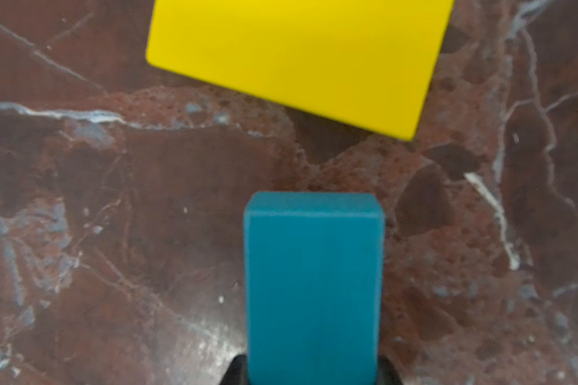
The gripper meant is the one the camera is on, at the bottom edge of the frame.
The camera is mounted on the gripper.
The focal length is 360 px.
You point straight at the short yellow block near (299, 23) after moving 0.1 in to the left and 3.1 in up.
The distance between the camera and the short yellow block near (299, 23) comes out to 2.9 in.
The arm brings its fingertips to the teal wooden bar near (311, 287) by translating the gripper 0.0 in to the left, 1.3 in up and 0.2 in back.
